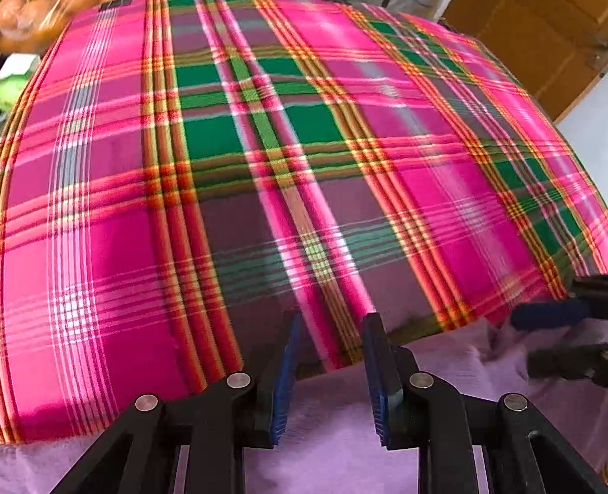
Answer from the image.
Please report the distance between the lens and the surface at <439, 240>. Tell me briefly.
Looking through the camera, the surface at <439, 240> is about 19.7 centimetres away.
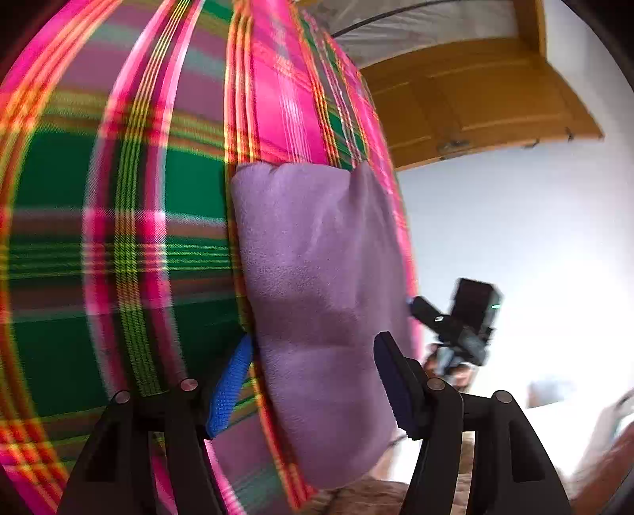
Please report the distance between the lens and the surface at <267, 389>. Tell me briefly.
Looking through the camera, the surface at <267, 389> is about 12.9 centimetres away.
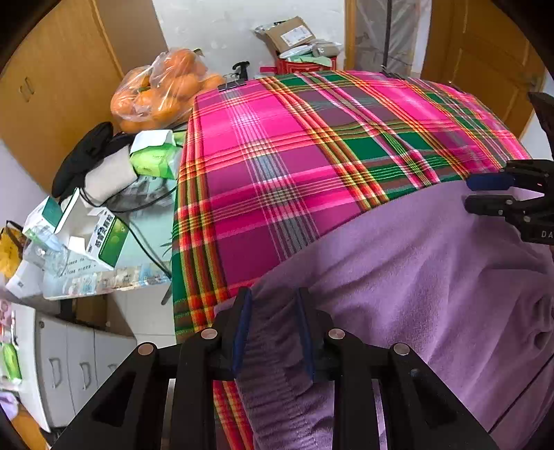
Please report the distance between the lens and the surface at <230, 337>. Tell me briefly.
Looking through the camera, the surface at <230, 337> is about 7.6 centimetres away.
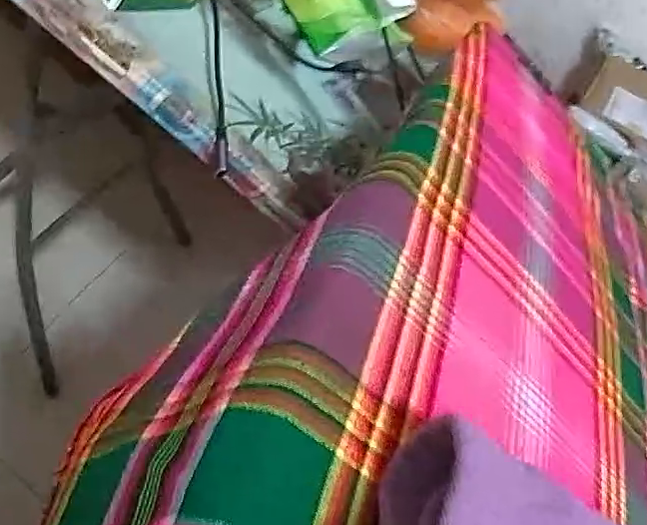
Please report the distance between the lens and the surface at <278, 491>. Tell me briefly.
Looking through the camera, the surface at <278, 491> is about 14.7 centimetres away.
